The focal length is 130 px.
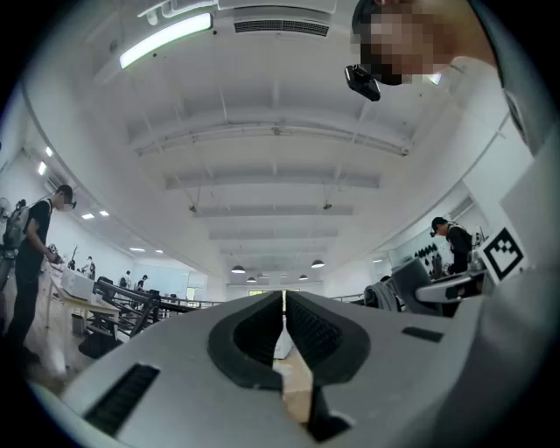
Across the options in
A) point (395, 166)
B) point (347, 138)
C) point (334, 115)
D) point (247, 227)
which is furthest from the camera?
point (247, 227)

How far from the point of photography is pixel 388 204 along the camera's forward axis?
284.5 cm

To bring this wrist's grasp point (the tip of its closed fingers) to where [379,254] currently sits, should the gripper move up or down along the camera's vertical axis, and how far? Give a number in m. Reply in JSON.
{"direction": "down", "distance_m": 1.194}

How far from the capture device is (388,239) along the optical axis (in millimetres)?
2902

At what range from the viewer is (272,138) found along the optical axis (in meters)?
2.161

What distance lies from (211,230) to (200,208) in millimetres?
1358

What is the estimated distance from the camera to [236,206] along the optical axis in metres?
3.904

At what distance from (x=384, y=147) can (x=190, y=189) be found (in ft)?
14.792

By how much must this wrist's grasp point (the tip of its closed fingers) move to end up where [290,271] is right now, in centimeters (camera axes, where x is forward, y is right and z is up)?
(723.7, 52.2, -278.1)

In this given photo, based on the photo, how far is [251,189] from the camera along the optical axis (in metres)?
3.341

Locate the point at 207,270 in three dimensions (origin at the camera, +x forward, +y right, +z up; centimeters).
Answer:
(547.7, -340.1, -223.7)

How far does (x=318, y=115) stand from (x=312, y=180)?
1.473m

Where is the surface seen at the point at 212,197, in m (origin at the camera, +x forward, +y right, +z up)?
(3.444, -1.942, 0.725)

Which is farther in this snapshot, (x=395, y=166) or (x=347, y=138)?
(x=395, y=166)

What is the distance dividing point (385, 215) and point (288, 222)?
10.073 feet

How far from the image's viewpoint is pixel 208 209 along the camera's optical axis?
12.819 ft

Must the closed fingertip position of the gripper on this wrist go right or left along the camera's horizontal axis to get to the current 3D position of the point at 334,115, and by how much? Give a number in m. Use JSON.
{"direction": "right", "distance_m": 0.829}

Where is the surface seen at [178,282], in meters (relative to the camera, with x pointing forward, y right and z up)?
(4.840, -4.719, -2.730)

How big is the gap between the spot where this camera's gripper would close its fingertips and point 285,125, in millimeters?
2226

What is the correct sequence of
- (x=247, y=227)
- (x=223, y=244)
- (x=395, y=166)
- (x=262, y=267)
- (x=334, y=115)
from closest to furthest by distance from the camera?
(x=334, y=115)
(x=395, y=166)
(x=247, y=227)
(x=223, y=244)
(x=262, y=267)

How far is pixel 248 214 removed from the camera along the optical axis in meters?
4.037

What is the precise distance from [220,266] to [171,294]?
2.797 m

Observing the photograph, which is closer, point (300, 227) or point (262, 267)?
point (300, 227)

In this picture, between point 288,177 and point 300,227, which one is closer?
point 288,177

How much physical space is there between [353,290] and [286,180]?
4872 mm

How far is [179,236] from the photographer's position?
3.844 meters

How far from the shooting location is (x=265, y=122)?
67.39 inches
